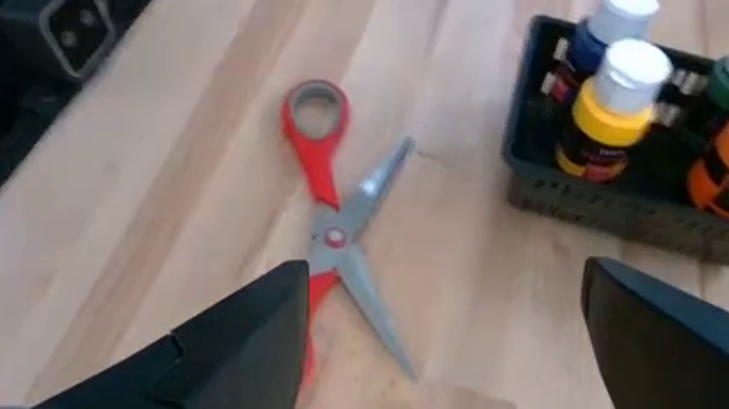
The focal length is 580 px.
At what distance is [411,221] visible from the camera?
0.305 m

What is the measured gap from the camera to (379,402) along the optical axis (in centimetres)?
25.5

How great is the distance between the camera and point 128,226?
296mm

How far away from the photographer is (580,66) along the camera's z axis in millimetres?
280

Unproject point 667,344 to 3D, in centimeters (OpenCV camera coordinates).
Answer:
(4.4, 2.0, 8.2)

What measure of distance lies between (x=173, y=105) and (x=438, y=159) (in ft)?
0.508

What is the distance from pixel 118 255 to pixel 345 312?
11.3 cm

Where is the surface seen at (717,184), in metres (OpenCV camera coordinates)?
(0.167, -0.010, 0.261)

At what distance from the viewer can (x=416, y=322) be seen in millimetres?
276

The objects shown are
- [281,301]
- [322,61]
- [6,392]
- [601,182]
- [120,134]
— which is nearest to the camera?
[281,301]

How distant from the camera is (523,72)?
0.295m

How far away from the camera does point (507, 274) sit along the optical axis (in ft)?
0.953

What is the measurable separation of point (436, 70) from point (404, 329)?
17.4 centimetres

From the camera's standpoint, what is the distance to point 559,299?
284 millimetres

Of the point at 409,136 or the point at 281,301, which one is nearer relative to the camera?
the point at 281,301

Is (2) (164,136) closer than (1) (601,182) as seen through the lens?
No

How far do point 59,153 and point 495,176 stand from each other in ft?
0.774
